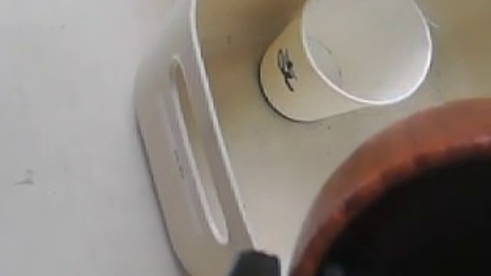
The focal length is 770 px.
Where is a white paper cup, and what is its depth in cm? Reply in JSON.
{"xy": [345, 49], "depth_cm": 45.7}
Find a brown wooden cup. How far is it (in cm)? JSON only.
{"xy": [482, 134], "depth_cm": 10.5}
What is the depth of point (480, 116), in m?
0.113
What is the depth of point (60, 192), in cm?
39.0
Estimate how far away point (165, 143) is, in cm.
36.3
